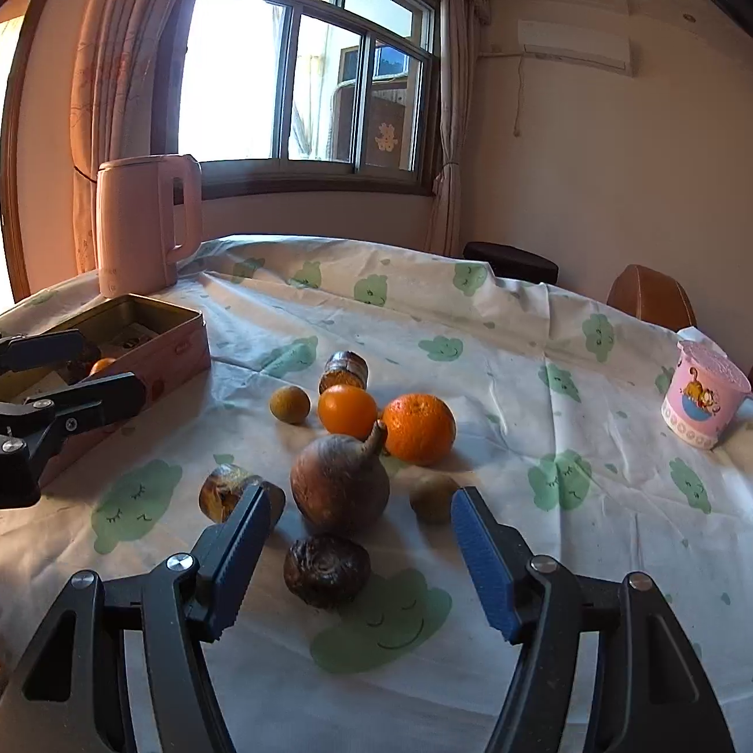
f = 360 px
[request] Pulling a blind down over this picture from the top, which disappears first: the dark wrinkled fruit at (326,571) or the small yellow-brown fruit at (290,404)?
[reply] the small yellow-brown fruit
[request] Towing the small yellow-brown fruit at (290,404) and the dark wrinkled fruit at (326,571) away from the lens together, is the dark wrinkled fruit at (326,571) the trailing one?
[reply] yes
